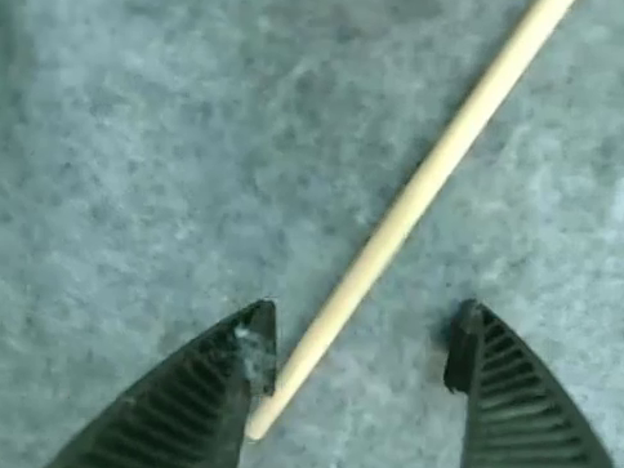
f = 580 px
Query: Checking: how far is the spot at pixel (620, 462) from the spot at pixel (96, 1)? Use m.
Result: 0.151 m.
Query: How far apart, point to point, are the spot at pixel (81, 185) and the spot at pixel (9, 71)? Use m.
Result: 0.031 m.
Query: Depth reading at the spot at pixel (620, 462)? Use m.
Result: 0.124 m.
